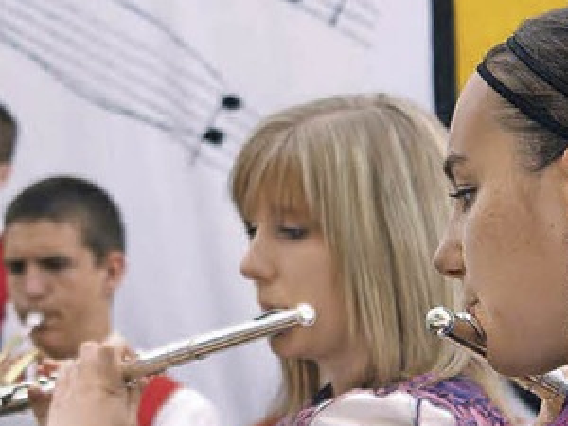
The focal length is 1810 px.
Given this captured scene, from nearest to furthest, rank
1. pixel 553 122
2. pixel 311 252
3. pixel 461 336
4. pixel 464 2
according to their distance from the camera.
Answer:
1. pixel 553 122
2. pixel 461 336
3. pixel 311 252
4. pixel 464 2

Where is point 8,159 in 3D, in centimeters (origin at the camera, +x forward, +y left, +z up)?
(454, 68, 13)

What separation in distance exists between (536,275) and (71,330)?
3008 mm

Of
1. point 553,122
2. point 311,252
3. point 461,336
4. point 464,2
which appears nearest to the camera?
point 553,122

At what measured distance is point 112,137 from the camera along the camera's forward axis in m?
4.46

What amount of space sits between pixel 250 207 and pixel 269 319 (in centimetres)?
19

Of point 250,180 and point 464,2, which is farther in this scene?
point 464,2

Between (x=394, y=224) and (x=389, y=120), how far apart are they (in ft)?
0.56

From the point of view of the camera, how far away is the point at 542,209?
1525mm

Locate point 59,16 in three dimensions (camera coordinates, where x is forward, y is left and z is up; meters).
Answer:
(4.51, 0.55, 0.49)

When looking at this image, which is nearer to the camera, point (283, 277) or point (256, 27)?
point (283, 277)

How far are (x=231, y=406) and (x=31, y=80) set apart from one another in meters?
0.95

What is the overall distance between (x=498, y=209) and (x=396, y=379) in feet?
3.03

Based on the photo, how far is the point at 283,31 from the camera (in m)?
4.39

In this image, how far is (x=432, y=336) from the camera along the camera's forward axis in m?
2.45

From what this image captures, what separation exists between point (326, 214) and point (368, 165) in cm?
9

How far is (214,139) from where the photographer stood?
4392mm

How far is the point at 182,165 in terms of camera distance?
4421mm

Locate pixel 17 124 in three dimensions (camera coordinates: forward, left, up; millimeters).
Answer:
(4519, 655, 220)

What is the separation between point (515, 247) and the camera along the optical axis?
154 cm

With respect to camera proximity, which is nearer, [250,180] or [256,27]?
[250,180]

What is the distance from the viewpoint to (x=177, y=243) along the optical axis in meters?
4.42

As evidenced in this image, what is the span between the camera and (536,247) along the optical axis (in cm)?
153
